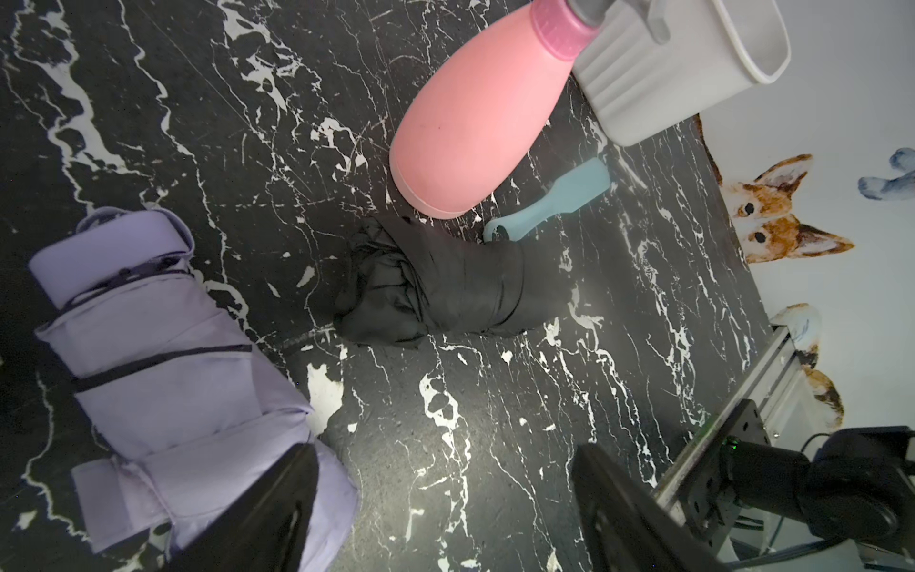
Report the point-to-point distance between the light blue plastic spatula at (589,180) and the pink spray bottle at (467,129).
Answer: Best guess: 193 mm.
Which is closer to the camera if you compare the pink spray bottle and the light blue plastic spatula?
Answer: The pink spray bottle sits closer.
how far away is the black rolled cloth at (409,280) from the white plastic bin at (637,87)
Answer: Best guess: 322 mm.
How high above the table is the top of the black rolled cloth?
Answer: It reaches 61 mm.
